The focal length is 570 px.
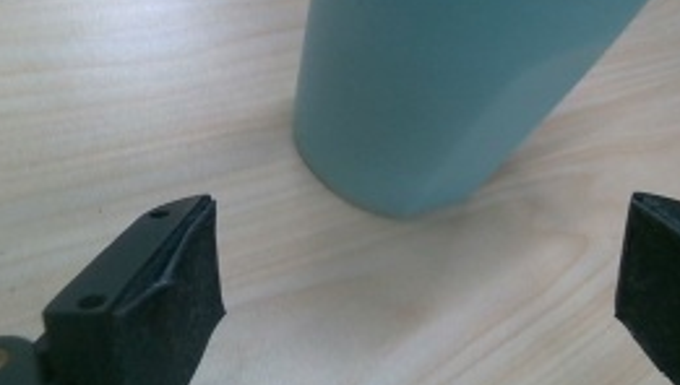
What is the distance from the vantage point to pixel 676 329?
81 millimetres

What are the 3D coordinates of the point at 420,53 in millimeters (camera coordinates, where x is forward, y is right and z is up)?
(132, 19, 33)

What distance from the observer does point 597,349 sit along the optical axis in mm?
178

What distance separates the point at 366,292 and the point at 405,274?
15 millimetres

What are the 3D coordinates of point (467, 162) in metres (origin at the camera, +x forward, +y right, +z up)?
(0.168, 0.038, 0.009)

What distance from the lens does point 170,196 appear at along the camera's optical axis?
169mm

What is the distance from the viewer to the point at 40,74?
7.20 inches

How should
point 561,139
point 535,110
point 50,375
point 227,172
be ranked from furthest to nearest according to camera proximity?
point 561,139 > point 227,172 > point 535,110 > point 50,375

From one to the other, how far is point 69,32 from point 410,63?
128 mm

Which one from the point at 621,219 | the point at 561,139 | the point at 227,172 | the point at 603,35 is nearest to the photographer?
the point at 603,35

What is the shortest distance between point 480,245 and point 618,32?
8.2 centimetres

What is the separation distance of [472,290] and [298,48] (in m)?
0.12

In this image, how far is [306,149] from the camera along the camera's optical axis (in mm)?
186

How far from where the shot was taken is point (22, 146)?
0.541 ft

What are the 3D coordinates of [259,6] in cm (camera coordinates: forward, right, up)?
(23.7, -3.3, 7.8)

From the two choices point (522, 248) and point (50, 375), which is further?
point (522, 248)

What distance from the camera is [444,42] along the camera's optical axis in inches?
5.01

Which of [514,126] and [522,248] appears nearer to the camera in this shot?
[514,126]

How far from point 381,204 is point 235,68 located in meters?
0.08

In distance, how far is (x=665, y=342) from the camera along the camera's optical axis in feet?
0.27

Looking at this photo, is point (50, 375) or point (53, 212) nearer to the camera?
point (50, 375)

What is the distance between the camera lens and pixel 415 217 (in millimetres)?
190

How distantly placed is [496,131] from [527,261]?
6.0 cm
